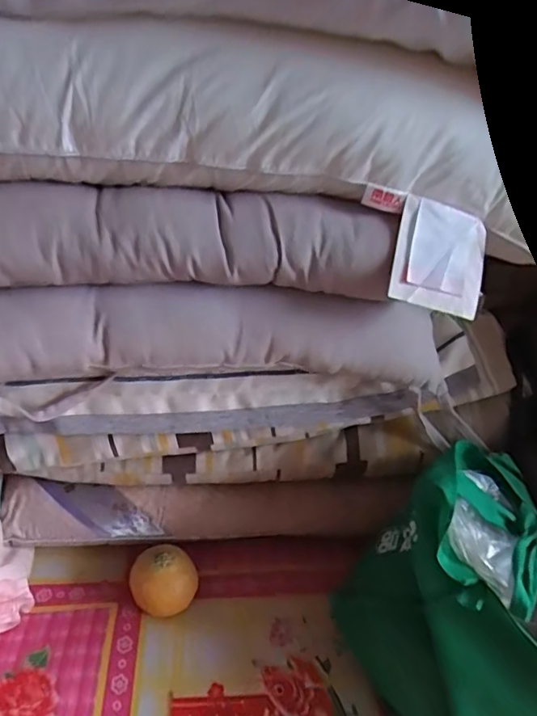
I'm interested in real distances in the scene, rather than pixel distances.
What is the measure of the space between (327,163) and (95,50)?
0.177 m

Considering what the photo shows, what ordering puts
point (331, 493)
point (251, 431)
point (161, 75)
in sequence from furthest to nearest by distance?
point (331, 493) > point (251, 431) > point (161, 75)

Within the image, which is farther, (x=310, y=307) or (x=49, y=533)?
(x=49, y=533)

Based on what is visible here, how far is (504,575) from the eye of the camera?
1.390 feet

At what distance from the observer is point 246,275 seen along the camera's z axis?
0.430 m

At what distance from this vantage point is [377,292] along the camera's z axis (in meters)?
0.434

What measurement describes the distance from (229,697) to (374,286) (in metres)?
0.391

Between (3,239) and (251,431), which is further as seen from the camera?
(251,431)

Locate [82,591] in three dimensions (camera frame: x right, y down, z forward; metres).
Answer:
(-0.193, 0.243, 0.554)

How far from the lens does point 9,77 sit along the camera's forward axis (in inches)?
14.05

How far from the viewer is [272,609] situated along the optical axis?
0.559 meters

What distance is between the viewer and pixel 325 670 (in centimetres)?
51.3

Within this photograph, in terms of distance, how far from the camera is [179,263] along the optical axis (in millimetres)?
406

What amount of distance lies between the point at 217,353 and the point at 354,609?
0.275 m

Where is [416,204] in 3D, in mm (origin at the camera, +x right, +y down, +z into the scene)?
(117, -121, 421)

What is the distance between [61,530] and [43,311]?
26.5 cm

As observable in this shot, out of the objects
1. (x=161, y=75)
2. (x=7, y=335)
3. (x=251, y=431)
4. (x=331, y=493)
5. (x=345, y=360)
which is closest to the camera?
(x=161, y=75)

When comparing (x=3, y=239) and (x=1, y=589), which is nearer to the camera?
(x=3, y=239)

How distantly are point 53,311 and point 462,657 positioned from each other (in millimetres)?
411

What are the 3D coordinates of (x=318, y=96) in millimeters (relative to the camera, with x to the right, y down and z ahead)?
(35, -185, 378)

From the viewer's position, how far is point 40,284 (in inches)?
16.49

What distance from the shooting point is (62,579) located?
1.882ft

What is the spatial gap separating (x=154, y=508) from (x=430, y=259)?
1.232ft
